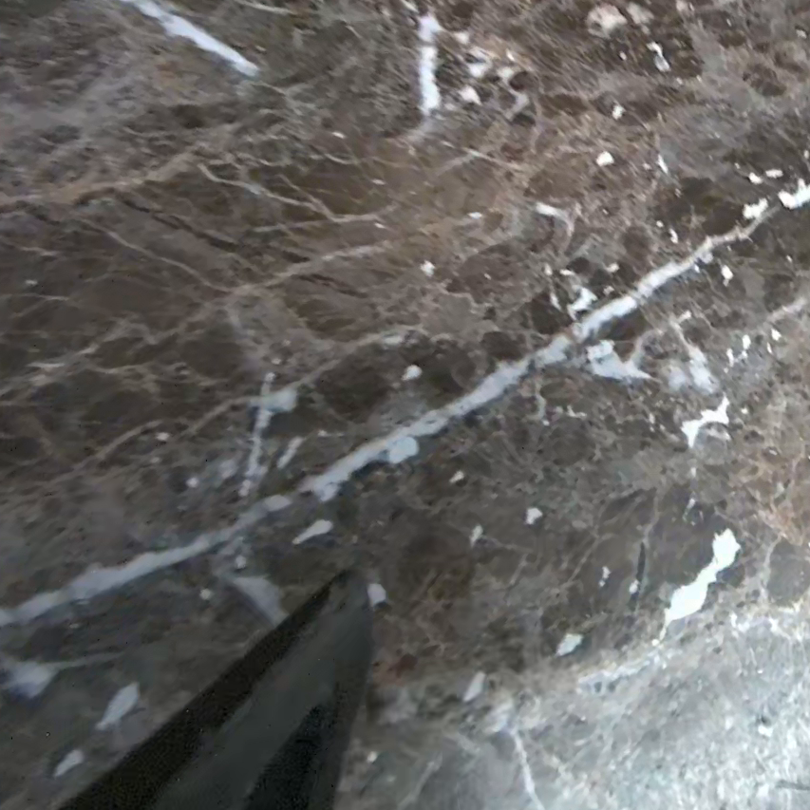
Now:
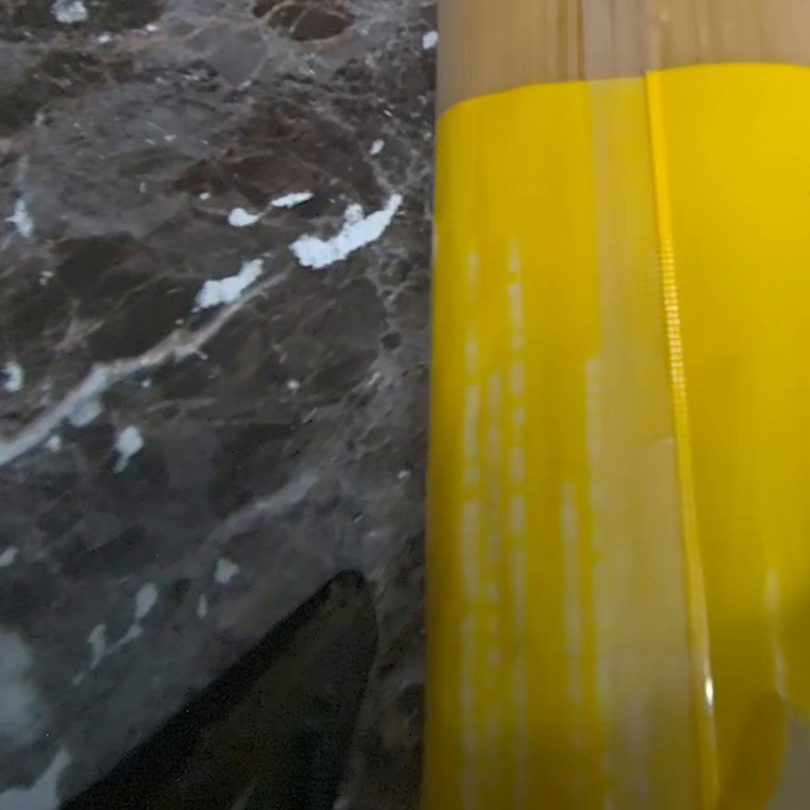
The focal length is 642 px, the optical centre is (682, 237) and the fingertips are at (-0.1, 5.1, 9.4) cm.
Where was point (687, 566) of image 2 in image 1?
out of view
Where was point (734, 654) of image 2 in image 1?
out of view
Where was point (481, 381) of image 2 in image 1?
out of view
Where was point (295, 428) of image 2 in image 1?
[793, 278]
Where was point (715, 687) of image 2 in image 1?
out of view
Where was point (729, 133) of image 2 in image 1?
out of view
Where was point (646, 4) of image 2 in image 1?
out of view
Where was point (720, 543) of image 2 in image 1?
out of view
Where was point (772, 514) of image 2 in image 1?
out of view
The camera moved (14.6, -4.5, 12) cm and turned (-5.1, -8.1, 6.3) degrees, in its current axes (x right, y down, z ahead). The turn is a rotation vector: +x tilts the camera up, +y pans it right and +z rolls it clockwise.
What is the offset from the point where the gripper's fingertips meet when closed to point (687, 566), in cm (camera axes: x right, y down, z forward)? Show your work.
Same point in image 1: out of view, so can't triangulate
Depth by eye ≈ 8.7 cm
Right of the camera ≈ 0.1 cm
Down from the camera ≈ 4.2 cm
Offset = (right, down, depth) − fingertips = (0.1, 4.2, 8.7) − (-0.1, 5.1, 9.4) = (0.2, -0.9, -0.7) cm
Would closing now pinch that exact spot? maybe
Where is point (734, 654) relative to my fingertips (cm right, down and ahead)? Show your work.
Same point in image 1: out of view, so can't triangulate
Depth by eye ≈ 8.4 cm
Right of the camera ≈ 0.7 cm
Down from the camera ≈ 5.1 cm
Offset = (right, down, depth) − fingertips = (0.7, 5.1, 8.4) − (-0.1, 5.1, 9.4) = (0.8, 0.0, -1.0) cm
Would closing now pinch that exact spot? yes
